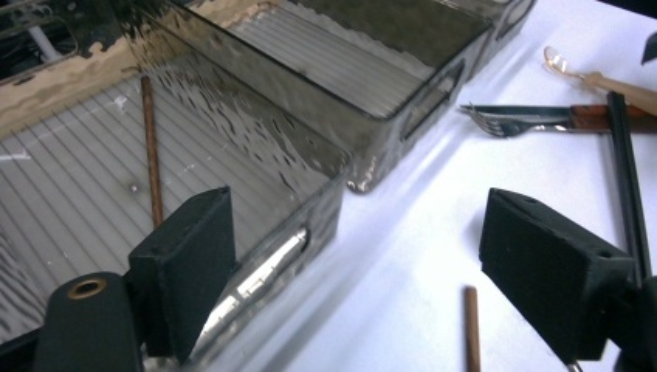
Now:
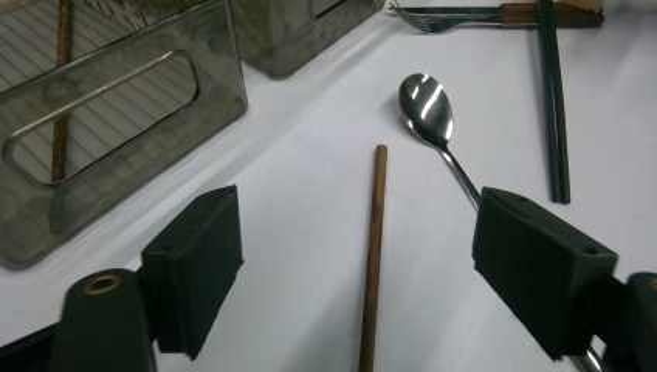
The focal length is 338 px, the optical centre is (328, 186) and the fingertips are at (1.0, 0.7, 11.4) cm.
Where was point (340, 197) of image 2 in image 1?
[434, 347]
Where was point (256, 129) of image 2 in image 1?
[346, 257]
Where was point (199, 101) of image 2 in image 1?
[304, 252]
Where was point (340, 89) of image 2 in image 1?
[422, 207]
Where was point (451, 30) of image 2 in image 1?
[524, 134]
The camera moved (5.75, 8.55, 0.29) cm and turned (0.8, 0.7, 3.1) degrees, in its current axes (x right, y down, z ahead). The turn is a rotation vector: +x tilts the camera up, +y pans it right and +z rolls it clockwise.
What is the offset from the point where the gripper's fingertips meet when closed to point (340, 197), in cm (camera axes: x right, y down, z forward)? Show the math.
Same point in image 1: (434, 347)
Lens distortion: small
With the camera's turn undone = (434, 347) rotated by (-0.8, -0.7, -3.1) degrees = (439, 346)
Parallax in y = 346 - 197 = 149 px
Pixels from centre = 346 - 186 = 160 px
Depth = (focal length * move down - pixels from centre * move ahead) / parallax = (338 * 8.55 - 160 * 0.29) / 149 = (2889.9 - 46.4) / 149 = 2843.5 / 149 = 19.1 cm
Right of the camera = (x - centre x) * depth / focal length = (340 - 328) * 19.1 / 338 = 0.7 cm
Down from the camera = (y - centre y) * depth / focal length = (197 - 186) * 19.1 / 338 = 0.6 cm
Offset = (right, down, depth) - fingertips = (0.7, 0.6, 19.1) - (1.0, 0.7, 11.4) = (-0.3, -0.1, 7.7) cm
Is that point where the fingertips would close? no
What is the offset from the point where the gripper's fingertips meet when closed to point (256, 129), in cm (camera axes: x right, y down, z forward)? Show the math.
Same point in image 1: (346, 257)
Lens distortion: small
With the camera's turn undone = (346, 257) rotated by (-0.8, -0.7, -3.1) degrees = (346, 261)
Parallax in y = 261 - 129 = 132 px
Pixels from centre = 261 - 186 = 75 px
Depth = (focal length * move down - pixels from centre * move ahead) / parallax = (338 * 8.55 - 75 * 0.29) / 132 = (2889.9 - 21.75) / 132 = 2868.15 / 132 = 21.7 cm
Right of the camera = (x - centre x) * depth / focal length = (256 - 328) * 21.7 / 338 = -4.6 cm
Down from the camera = (y - centre y) * depth / focal length = (129 - 186) * 21.7 / 338 = -3.7 cm
Offset = (right, down, depth) - fingertips = (-4.6, -3.7, 21.7) - (1.0, 0.7, 11.4) = (-5.6, -4.4, 10.3) cm
Is that point where the fingertips would close? no
